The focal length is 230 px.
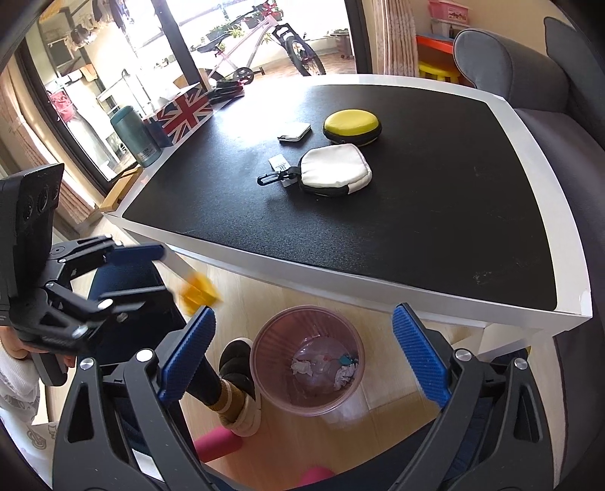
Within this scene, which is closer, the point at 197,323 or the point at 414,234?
the point at 197,323

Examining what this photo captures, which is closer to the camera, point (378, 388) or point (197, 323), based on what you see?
point (197, 323)

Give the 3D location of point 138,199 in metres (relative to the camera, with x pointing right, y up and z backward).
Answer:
(-0.312, 0.087, -0.356)

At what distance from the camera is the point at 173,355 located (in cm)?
7.0

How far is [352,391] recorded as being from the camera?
0.33m

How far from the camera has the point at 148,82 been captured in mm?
1875

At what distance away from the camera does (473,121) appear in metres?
0.27

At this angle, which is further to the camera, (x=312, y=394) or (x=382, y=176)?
(x=312, y=394)

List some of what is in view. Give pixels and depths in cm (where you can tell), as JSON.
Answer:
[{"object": "block", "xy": [199, 294]}, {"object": "bin", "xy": [308, 363], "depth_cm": 53.6}]

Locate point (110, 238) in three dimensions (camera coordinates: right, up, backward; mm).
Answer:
(-192, 7, -175)

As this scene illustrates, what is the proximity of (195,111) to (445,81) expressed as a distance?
4.438 ft

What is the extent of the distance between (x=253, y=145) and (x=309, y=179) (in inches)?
6.28

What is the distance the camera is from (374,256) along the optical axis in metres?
0.19

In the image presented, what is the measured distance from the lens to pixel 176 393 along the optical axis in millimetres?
63

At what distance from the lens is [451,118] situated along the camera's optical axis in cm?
28.4

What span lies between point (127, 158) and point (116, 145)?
445 millimetres

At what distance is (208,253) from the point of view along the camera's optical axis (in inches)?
10.36

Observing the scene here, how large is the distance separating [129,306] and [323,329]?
0.48m
